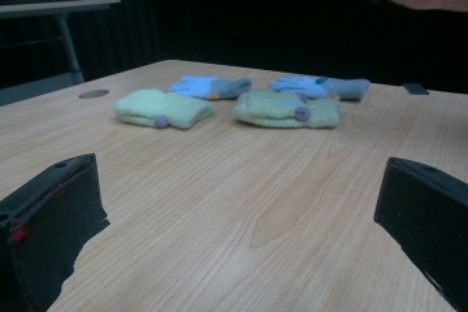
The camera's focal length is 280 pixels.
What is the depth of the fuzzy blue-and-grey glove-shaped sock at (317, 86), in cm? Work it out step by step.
Physical size ≈ 13.1 cm
Edges: (269, 84), (367, 90)
Apparent size = √((367 − 269)² + (90 − 84)²) = 98 px
Distance = focal length × physical size ÷ apparent size = 280 × 13.1 ÷ 98 = 37.4 cm
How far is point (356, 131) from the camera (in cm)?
29.0
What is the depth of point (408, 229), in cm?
7.5
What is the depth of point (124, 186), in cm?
23.3
